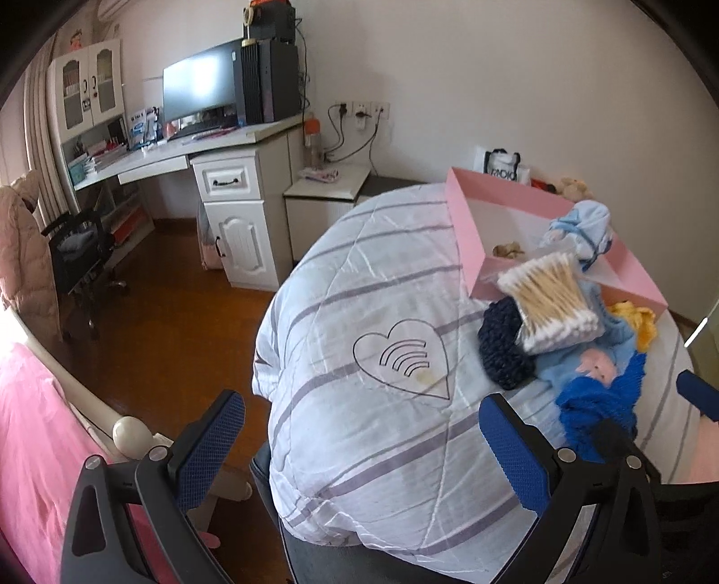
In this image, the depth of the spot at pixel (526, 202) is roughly 39 cm.
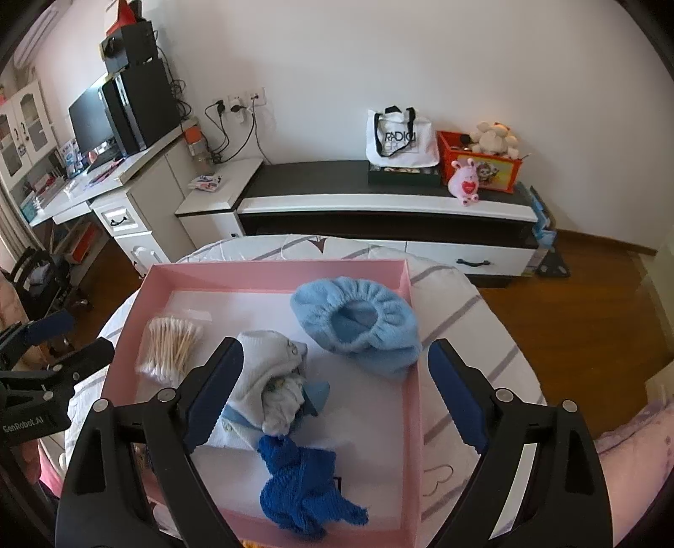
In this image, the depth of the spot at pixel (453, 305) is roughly 24 cm.
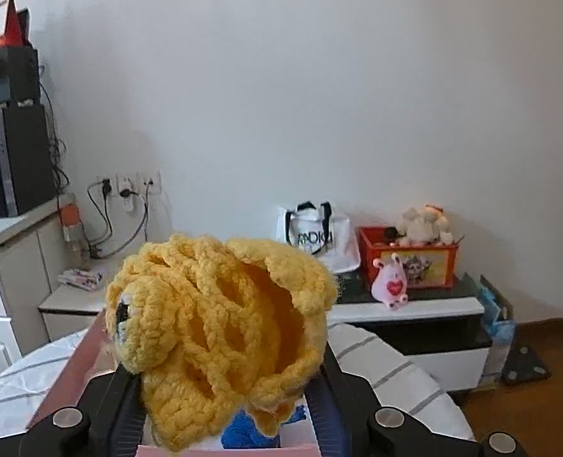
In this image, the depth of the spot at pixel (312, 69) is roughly 134 cm.
